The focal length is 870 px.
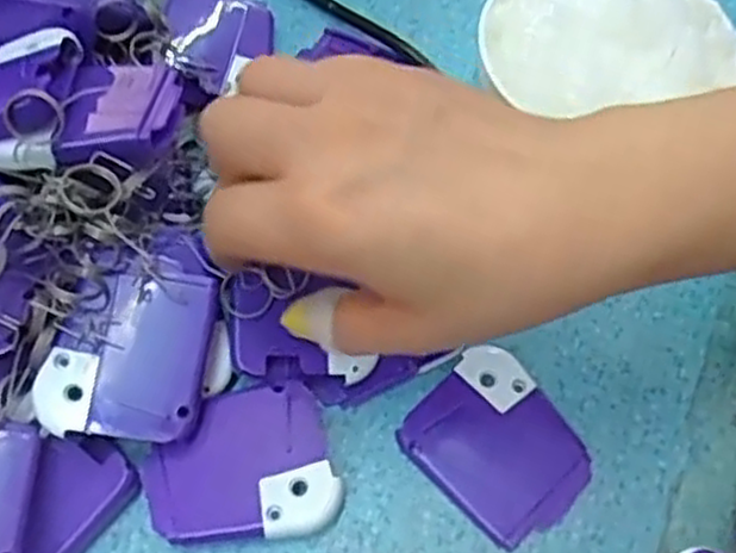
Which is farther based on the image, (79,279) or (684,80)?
(684,80)

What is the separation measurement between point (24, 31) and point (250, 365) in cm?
14.6

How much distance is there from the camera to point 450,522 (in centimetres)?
29.8

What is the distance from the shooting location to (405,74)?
0.260 m

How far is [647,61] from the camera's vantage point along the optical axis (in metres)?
0.349

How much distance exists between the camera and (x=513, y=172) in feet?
0.762

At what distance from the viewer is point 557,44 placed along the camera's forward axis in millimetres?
347

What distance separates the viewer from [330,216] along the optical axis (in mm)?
232

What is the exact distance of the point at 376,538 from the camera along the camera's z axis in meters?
0.297

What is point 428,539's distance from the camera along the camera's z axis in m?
0.296

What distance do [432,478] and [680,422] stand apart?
3.64 inches

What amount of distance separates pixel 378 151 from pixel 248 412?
115 millimetres

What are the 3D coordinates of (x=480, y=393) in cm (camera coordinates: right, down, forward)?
(4.1, 4.2, 31.3)

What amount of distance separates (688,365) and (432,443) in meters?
0.102

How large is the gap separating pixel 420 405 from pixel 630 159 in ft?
0.395

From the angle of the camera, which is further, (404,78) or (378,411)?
(378,411)

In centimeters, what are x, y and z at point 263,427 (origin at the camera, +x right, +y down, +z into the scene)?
(-3.6, 5.2, 30.3)

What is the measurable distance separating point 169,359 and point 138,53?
0.128m

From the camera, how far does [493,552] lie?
0.294m

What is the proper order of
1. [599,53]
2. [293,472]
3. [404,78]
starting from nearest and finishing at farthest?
[404,78] → [293,472] → [599,53]

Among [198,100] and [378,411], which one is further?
[198,100]

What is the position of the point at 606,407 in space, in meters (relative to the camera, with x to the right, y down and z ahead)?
(0.087, 0.048, 0.316)

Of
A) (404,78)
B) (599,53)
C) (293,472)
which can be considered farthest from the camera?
(599,53)
